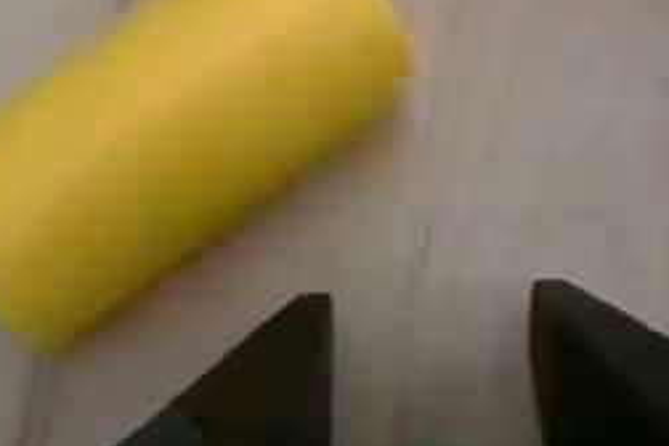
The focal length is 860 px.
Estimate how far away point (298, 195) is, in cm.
10.2
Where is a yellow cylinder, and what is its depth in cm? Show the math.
Pixel: (181, 115)
Edges: (98, 39), (229, 223)
Size in the image = √((229 − 98)² + (223 − 39)²) = 226 px
True size ≈ 2.4 cm
Distance from the camera = focal length × true size ÷ size in the image = 860 × 2.4 ÷ 226 = 9.1 cm
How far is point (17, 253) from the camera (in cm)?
8.7
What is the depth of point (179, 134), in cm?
8.8
